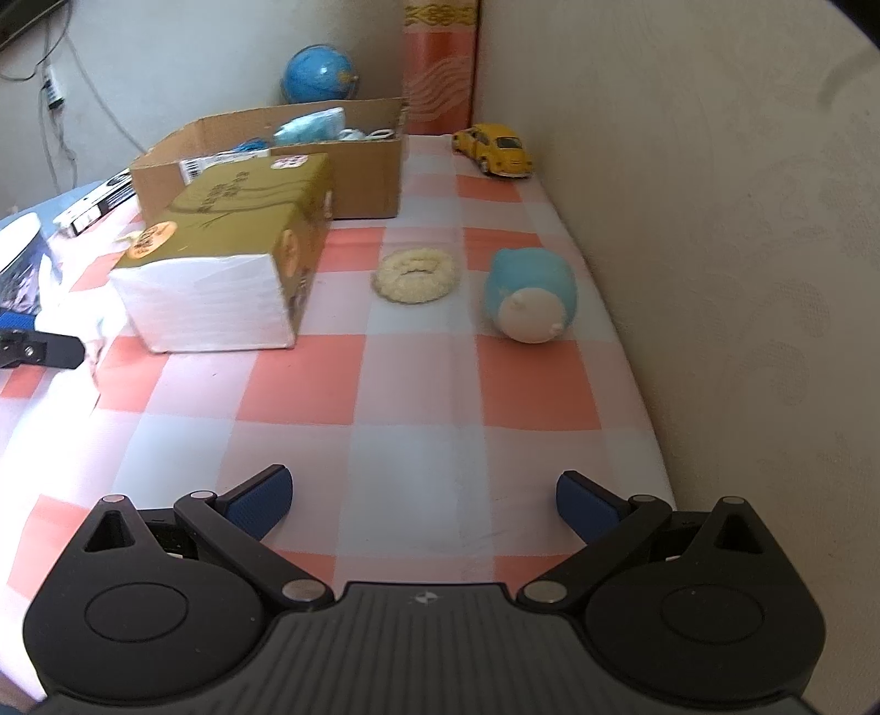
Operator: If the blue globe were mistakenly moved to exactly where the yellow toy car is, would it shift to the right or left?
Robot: right
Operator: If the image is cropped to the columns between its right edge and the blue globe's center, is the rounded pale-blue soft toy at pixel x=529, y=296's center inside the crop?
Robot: yes
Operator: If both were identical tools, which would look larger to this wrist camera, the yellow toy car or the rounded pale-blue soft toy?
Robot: the rounded pale-blue soft toy
